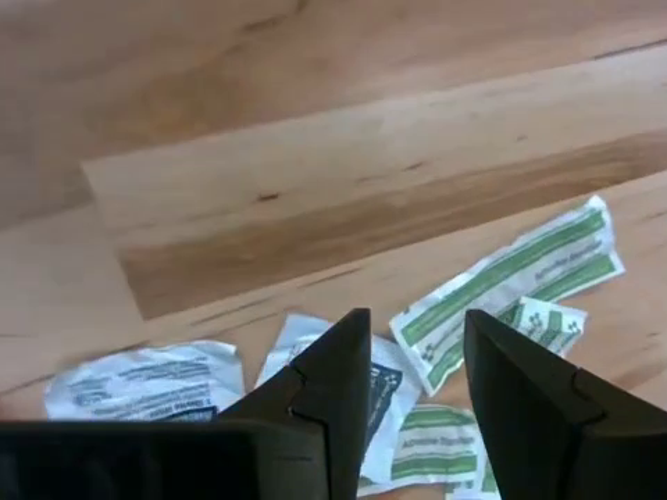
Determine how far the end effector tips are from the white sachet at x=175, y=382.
Around 7.0 cm, I'd say.
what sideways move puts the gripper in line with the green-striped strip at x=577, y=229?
Should be 6.1 cm to the right.
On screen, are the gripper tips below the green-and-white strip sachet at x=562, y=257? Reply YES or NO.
YES.
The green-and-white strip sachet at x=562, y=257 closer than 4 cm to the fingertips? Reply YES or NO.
NO
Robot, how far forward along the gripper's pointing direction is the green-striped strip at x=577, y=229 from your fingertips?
Looks like 5.6 cm.
